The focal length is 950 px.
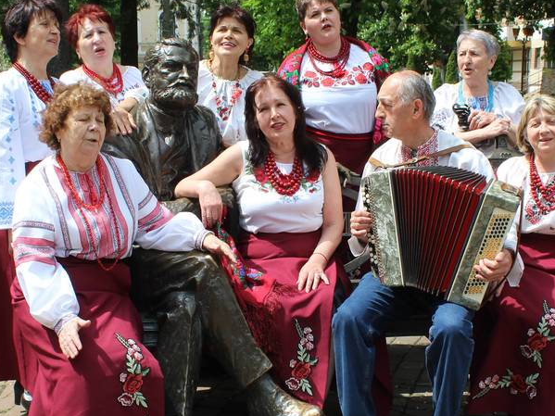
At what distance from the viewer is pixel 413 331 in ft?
15.8

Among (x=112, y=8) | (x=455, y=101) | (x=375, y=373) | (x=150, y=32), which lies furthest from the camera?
(x=150, y=32)

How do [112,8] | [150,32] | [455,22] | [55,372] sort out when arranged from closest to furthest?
[55,372], [455,22], [112,8], [150,32]

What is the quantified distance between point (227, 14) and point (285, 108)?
3.11ft

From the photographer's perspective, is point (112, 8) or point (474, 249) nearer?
point (474, 249)

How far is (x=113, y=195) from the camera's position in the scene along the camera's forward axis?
436 centimetres

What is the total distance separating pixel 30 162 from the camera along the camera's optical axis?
482cm

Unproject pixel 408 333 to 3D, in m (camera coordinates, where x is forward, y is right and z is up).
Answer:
(4.80, 0.66, -0.63)

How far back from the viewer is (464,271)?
4.30m

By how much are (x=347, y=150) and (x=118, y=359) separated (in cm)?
212

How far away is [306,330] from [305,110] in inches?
56.4

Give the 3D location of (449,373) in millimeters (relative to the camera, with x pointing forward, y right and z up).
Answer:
(4271, 777, -748)

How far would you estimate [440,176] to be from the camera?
13.9 feet

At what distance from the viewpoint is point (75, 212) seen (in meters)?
4.21

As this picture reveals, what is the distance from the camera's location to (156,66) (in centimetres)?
503

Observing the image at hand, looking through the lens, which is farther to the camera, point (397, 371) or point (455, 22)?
point (455, 22)

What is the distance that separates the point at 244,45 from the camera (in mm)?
5505

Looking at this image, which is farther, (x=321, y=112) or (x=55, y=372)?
(x=321, y=112)

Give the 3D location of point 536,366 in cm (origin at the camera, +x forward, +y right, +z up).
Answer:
(453, 124, -76)

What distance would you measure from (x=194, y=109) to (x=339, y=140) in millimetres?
878

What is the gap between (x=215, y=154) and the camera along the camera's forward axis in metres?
5.27

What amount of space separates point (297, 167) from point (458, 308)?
3.69 feet

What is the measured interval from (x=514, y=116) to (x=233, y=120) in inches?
66.2
